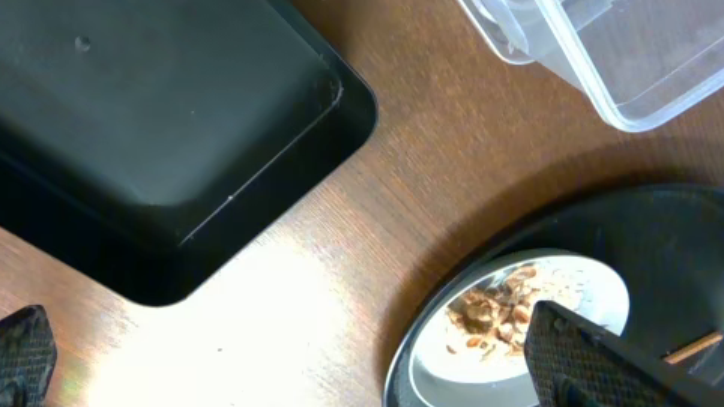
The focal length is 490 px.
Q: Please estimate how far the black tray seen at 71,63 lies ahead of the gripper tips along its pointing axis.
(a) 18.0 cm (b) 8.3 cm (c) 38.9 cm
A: (a) 18.0 cm
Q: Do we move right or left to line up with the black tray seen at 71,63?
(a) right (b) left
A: (b) left
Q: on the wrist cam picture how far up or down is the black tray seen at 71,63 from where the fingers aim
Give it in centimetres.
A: up by 0.5 cm
